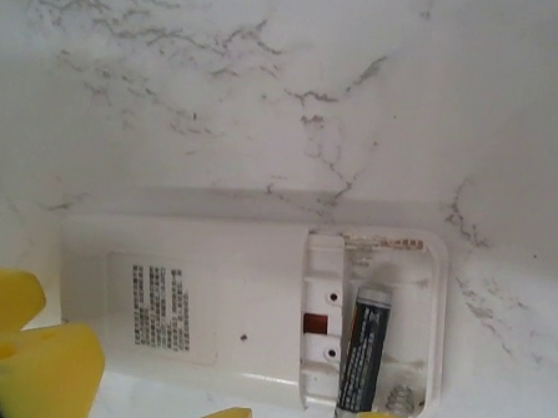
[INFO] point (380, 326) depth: 13 centimetres
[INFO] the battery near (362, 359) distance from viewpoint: 13 centimetres
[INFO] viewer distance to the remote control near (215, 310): 14 centimetres
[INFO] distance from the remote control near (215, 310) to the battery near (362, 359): 4 centimetres
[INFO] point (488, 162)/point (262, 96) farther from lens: point (262, 96)
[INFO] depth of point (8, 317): 18 centimetres
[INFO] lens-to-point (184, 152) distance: 17 centimetres
